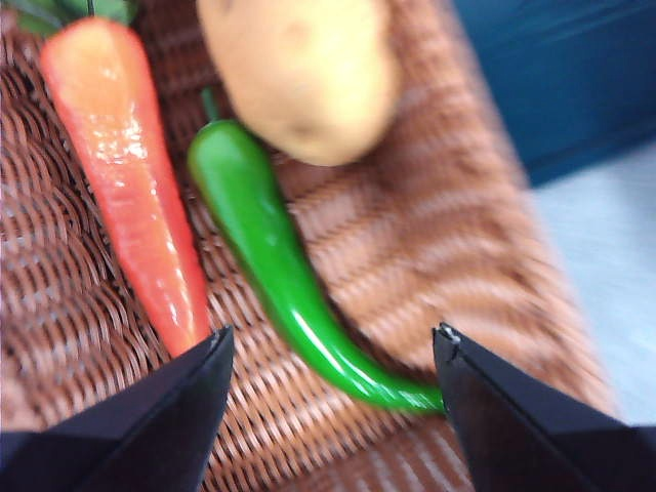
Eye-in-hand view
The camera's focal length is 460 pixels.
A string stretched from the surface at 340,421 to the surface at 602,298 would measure 146 millimeters.
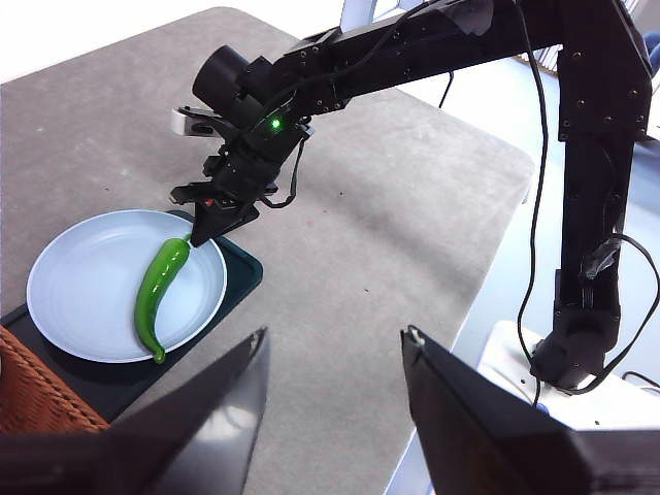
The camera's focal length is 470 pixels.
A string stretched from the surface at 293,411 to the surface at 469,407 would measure 431 millimeters.
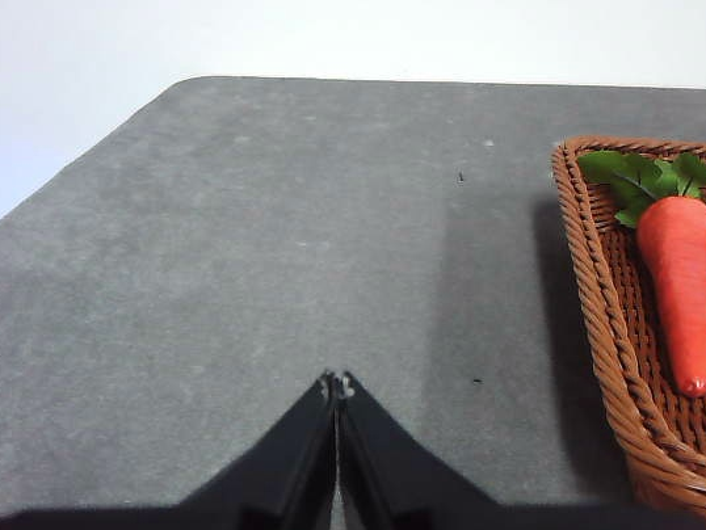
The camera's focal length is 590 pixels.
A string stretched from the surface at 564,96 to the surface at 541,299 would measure 414 millimeters.
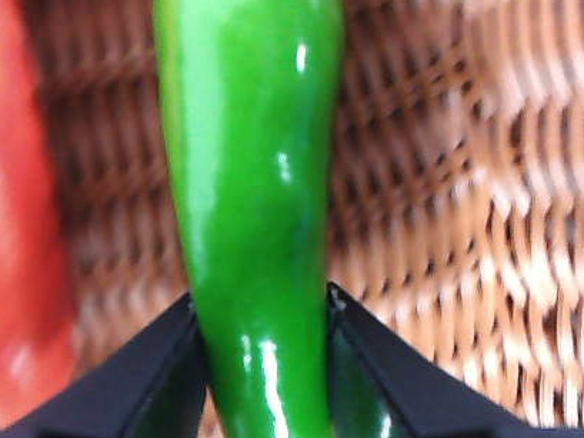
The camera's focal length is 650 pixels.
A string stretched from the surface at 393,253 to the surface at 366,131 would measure 29 millimeters.
